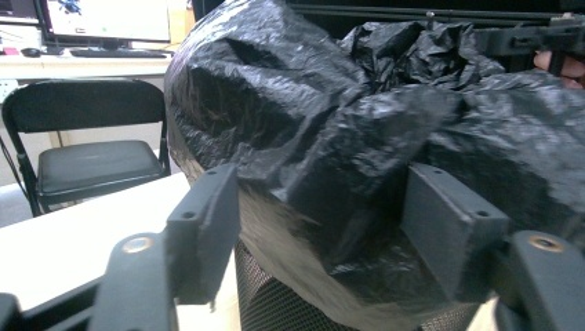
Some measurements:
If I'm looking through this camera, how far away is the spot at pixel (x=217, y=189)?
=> approximately 0.084 metres
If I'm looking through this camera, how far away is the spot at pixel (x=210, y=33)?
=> approximately 0.151 metres
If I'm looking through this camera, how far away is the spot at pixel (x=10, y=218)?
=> approximately 1.186 metres
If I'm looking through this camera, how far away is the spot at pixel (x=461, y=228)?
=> approximately 0.069 metres
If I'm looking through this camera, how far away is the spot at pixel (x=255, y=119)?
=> approximately 0.124 metres
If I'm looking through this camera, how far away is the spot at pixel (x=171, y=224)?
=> approximately 0.069 metres
